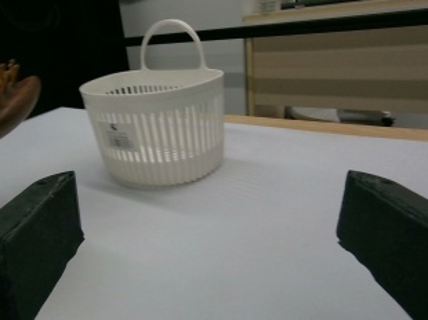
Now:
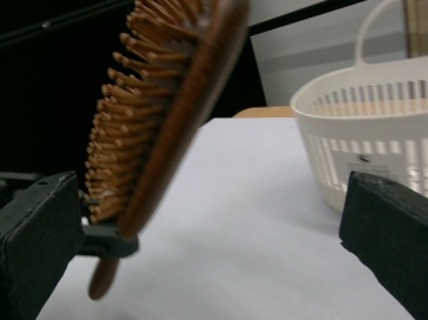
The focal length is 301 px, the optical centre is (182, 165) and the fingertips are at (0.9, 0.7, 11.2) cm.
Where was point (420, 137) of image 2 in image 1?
[140, 112]
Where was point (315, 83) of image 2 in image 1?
[112, 77]
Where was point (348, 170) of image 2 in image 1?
[108, 137]
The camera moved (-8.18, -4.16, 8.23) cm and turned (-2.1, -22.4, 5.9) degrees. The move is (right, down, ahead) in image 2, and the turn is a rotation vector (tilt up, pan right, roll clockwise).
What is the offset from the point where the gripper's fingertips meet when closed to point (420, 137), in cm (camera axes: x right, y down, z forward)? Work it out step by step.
Match in image 1: (140, 112)
Lens distortion: small
Corrected for the turn = (140, 112) rotated by (2.1, 22.4, -5.9) degrees = (253, 98)
Disparity in x = 253 − 420 = -167 px
Pixels from centre = 253 − 182 = 71 px
Depth = (focal length × move right − pixels from centre × move ahead) / disparity = (301 × (-8.18) − 71 × 8.23) / (-167) = (-2462.18 − 584.33) / (-167) = -3046.51 / (-167) = 18.2 cm
Right of the camera = (x − centre x) × depth / focal length = (420 − 182) × 18.2 / 301 = 14.4 cm
Down from the camera = (y − centre y) × depth / focal length = (137 − 165) × 18.2 / 301 = -1.7 cm
From the fingertips = (right, down, depth) − fingertips = (14.4, -1.7, 18.2) − (0.9, 0.7, 11.2) = (13.5, -2.4, 7.0) cm
Between the fingers? no
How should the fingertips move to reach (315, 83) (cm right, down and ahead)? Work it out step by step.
Match in image 1: (112, 77)
Lens distortion: small
Corrected for the turn = (112, 77) rotated by (2.1, 22.4, -5.9) degrees = (222, 68)
Disparity in x = 222 − 315 = -93 px
Pixels from centre = 222 − 182 = 40 px
Depth = (focal length × move right − pixels from centre × move ahead) / disparity = (301 × (-8.18) − 40 × 8.23) / (-93) = (-2462.18 − 329.2) / (-93) = -2791.38 / (-93) = 30.0 cm
Right of the camera = (x − centre x) × depth / focal length = (315 − 182) × 30.0 / 301 = 13.3 cm
Down from the camera = (y − centre y) × depth / focal length = (83 − 165) × 30.0 / 301 = -8.2 cm
From the fingertips = (right, down, depth) − fingertips = (13.3, -8.2, 30.0) − (0.9, 0.7, 11.2) = (12.4, -8.9, 18.8) cm
Between the fingers? no
